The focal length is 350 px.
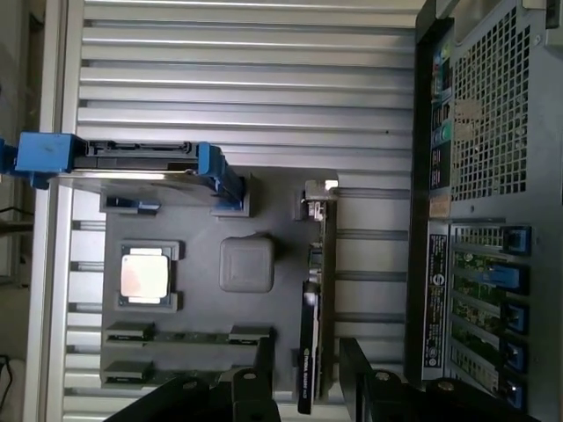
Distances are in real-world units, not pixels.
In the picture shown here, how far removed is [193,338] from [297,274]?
109 mm

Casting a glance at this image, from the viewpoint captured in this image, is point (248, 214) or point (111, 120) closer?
point (248, 214)

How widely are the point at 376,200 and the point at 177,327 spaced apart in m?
0.221

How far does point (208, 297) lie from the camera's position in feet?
1.050

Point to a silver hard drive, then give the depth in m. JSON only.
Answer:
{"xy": [132, 163], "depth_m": 0.176}

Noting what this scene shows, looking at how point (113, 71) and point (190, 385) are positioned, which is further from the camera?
point (113, 71)

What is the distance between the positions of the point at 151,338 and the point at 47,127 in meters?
0.229

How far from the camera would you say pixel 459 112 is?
0.865ft

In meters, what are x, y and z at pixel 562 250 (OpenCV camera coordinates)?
(0.133, 0.017, 0.162)

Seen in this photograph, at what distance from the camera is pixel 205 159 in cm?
16.5

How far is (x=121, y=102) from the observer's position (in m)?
0.338

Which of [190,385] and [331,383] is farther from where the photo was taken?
[331,383]

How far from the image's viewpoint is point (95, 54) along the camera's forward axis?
1.114 ft

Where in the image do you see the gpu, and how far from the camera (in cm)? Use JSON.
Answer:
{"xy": [316, 300], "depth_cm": 25.0}

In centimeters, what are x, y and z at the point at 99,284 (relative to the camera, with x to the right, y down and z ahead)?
(-17.3, 6.6, 33.0)

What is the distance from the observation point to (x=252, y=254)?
182 millimetres

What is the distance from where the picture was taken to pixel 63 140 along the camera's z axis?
17.2 centimetres

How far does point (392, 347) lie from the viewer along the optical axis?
1.063 ft

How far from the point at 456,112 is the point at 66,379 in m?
0.422
